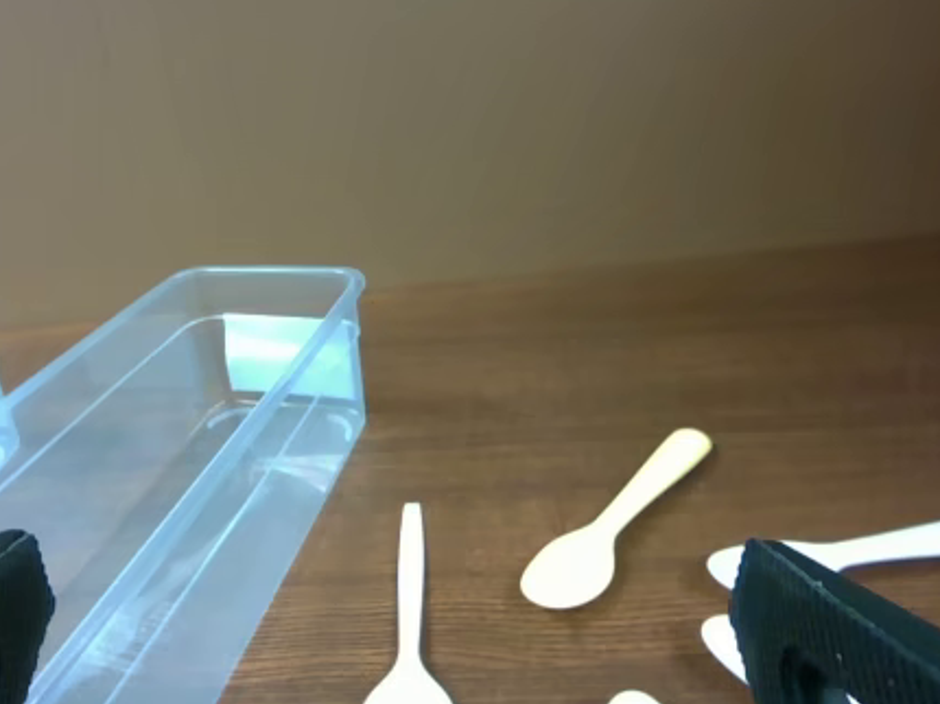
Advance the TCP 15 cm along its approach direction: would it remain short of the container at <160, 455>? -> yes
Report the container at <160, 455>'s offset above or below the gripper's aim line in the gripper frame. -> 18.5 cm down
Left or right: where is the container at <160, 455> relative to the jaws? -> left
